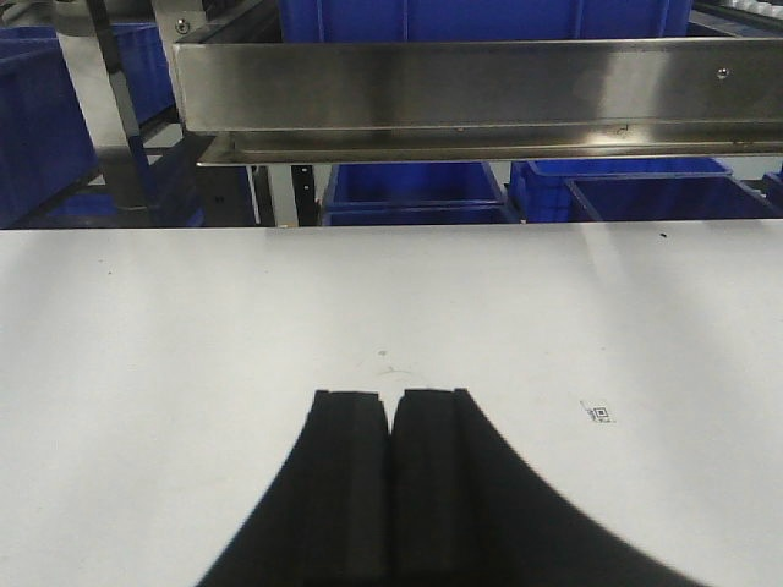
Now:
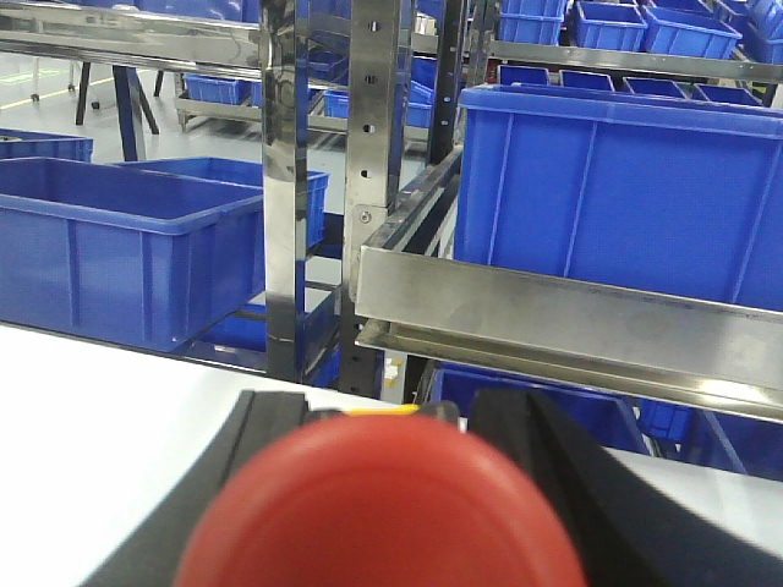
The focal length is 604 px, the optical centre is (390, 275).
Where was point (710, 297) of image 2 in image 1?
[555, 38]
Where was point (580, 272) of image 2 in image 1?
[421, 34]
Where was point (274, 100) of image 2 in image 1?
out of view
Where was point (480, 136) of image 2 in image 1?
out of view
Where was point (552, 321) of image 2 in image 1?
[401, 95]
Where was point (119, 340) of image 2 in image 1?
out of view
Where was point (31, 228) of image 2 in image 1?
out of view
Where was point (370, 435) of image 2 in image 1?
moved
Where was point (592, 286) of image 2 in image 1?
[435, 46]
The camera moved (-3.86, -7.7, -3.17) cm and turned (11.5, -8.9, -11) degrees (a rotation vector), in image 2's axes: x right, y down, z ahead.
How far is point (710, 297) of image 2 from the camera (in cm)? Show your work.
In image 1: (555, 38)
Lens distortion: small
With the camera's turn undone = (555, 38) rotated by (-11.5, 8.9, 11) degrees = (681, 203)
Shift in y = 203 - 297 = -94 px
Pixels from centre = 203 - 275 = -72 px
Depth = (focal length * move down - pixels from centre * move ahead) / shift = (604 * (-7.7) - (-72) * (-3.17)) / (-94) = (-4650.8 - 228.24) / (-94) = -4879.04 / (-94) = 51.9 cm
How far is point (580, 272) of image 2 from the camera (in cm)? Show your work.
In image 1: (421, 34)
Lens distortion: small
With the camera's turn undone = (421, 34) rotated by (-11.5, 8.9, 11) degrees = (545, 180)
Shift in y = 180 - 272 = -92 px
Pixels from centre = 180 - 275 = -95 px
Depth = (focal length * move down - pixels from centre * move ahead) / shift = (604 * (-7.7) - (-95) * (-3.17)) / (-92) = (-4650.8 - 301.15) / (-92) = -4951.95 / (-92) = 53.8 cm
